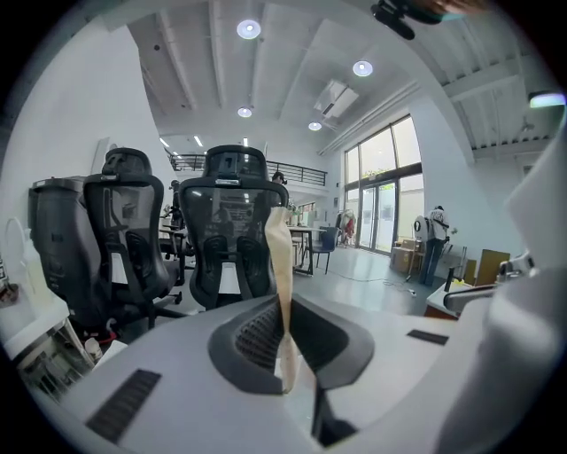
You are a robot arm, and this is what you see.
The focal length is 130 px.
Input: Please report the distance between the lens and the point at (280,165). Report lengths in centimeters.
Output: 561.2
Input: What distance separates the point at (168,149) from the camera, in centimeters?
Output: 430.4
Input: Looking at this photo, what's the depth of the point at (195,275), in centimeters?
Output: 60.8
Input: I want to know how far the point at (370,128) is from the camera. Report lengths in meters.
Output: 3.544
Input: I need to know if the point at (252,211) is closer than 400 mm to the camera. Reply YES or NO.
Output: NO
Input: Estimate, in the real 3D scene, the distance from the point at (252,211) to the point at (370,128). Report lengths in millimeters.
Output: 5543
